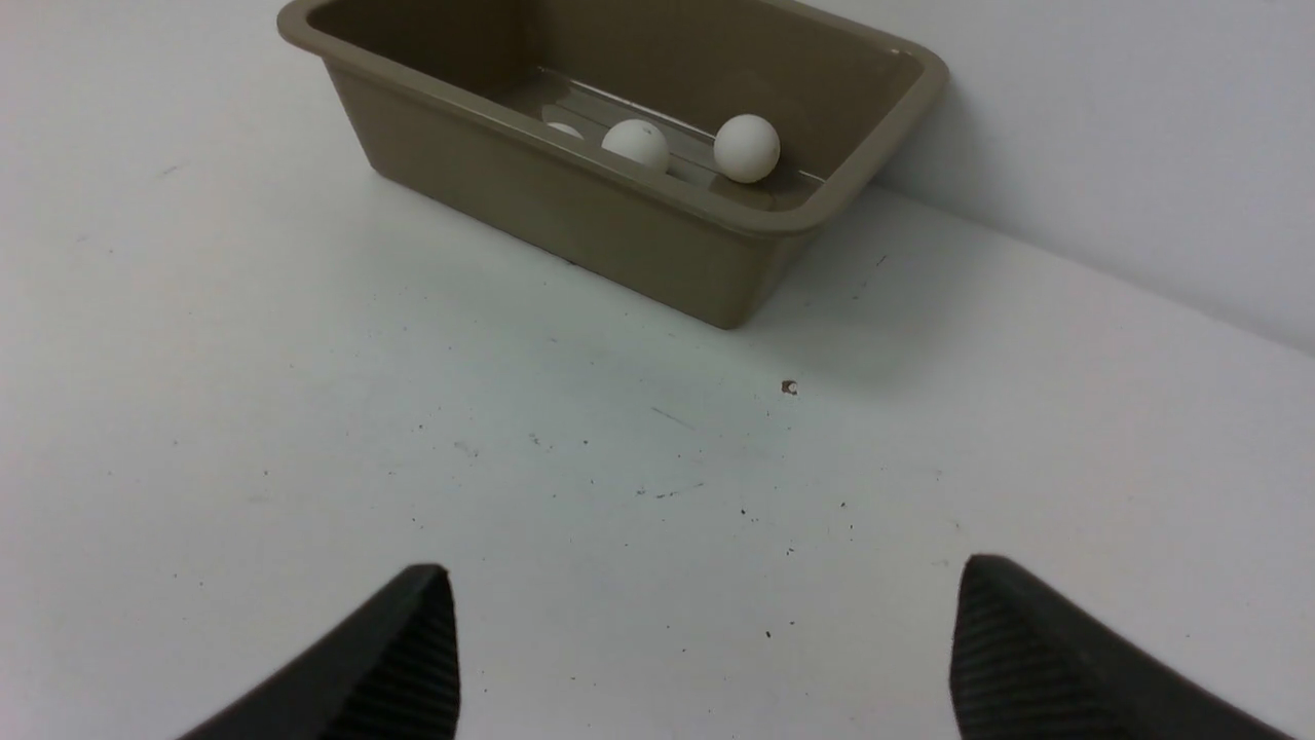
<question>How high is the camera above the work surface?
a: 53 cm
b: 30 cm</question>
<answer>b</answer>
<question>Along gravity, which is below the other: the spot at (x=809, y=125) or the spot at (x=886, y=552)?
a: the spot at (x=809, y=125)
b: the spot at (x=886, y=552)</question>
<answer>b</answer>
